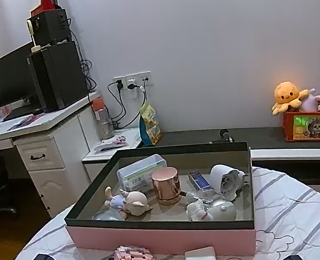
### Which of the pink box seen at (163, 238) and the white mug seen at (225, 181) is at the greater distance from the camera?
My answer is the white mug.

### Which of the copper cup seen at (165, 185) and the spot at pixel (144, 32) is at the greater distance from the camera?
My answer is the spot at pixel (144, 32).

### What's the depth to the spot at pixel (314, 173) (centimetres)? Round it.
Looks like 109 cm.

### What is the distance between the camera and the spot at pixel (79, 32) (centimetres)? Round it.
157 cm or so.

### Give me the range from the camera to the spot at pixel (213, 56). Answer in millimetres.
1411 mm, roughly.

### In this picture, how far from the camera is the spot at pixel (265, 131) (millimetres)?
The camera is 1406 mm from the spot at pixel (265, 131).

